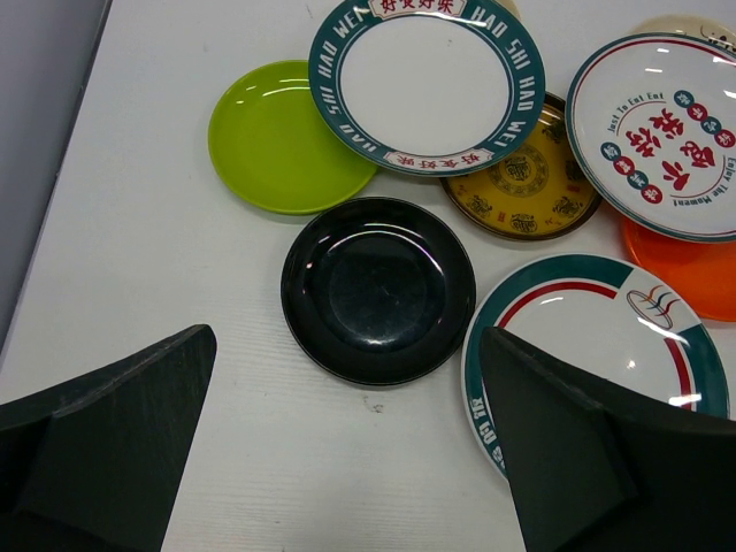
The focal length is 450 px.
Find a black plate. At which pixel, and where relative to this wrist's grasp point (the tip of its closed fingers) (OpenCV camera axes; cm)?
(380, 288), offset (1.8, -1.3, 20.7)

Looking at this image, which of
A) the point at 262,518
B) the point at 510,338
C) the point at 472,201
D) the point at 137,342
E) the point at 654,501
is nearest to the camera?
the point at 654,501

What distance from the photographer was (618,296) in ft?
1.180

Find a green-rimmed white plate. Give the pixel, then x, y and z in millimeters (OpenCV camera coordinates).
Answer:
(426,75), at (55, -183, 392)

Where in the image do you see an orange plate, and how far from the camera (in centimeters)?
[690, 270], 36.9 centimeters

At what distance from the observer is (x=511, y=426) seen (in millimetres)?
119

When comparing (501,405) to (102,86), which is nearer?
(501,405)

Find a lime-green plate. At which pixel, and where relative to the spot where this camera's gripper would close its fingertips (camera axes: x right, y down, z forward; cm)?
(282, 138), offset (-6.6, -14.4, 24.4)

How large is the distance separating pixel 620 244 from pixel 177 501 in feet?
1.325

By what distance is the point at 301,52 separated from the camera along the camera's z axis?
1.394 ft

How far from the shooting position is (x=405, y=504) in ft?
1.052

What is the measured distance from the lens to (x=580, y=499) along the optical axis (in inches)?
3.18

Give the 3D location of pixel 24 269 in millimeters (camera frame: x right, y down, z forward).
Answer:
(-287, -12, 375)

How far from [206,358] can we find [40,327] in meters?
0.290

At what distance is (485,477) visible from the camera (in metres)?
0.326

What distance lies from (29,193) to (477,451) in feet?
1.408

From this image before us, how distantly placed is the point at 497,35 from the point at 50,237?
0.422 meters

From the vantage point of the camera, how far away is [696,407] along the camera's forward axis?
332 mm

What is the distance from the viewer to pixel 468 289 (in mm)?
350

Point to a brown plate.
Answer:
(506,190)

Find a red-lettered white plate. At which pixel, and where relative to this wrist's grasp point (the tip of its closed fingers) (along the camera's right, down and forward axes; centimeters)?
[661,132], offset (26.3, -14.7, 23.5)

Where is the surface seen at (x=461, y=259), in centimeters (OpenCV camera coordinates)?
(7.7, -1.9, 35.6)
